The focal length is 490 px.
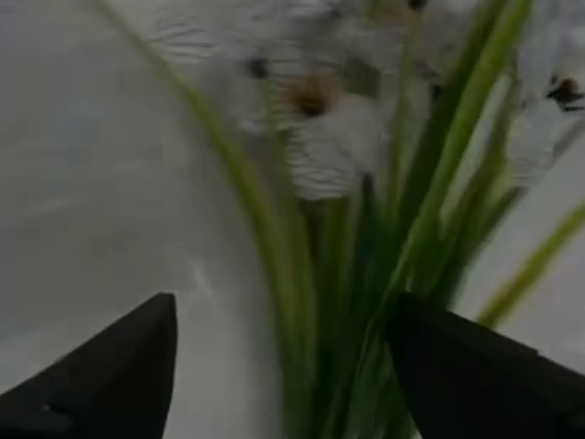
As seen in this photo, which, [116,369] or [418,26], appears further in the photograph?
[418,26]

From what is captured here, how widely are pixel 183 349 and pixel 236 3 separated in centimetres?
9.0

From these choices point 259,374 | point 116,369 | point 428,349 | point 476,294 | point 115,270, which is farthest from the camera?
point 476,294

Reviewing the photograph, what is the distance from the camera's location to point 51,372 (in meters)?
0.064

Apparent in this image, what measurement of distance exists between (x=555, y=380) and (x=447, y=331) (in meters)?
0.018

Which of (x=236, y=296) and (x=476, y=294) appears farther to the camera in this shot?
(x=476, y=294)

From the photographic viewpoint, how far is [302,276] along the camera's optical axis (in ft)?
0.420

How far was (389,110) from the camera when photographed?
0.408 ft

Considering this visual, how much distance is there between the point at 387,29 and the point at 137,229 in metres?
0.076

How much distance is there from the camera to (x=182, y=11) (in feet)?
0.363

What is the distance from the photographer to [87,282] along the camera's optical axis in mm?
116

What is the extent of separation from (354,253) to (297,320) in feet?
0.076

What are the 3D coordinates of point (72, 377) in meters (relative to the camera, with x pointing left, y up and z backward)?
(0.030, -0.021, -0.063)

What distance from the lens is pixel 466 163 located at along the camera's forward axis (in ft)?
0.422

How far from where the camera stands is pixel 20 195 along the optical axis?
10.5cm

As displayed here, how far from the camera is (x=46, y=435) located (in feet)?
0.149

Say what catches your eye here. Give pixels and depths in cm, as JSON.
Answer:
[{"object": "green stems", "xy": [358, 299], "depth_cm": 12.8}]

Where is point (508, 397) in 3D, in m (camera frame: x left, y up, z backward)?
(-0.028, -0.023, -0.067)
